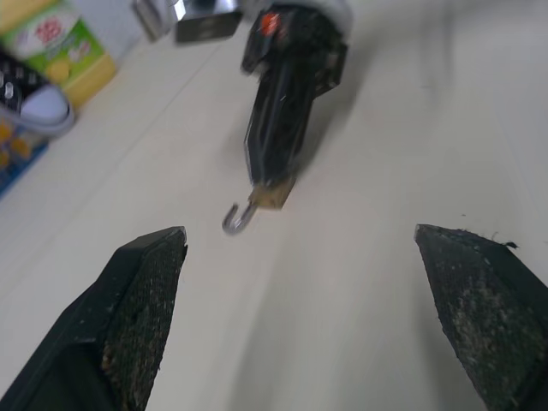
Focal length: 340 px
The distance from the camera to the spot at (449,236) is 8.5 cm.
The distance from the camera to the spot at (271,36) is 18.6 cm.
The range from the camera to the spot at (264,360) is 13.9 cm.
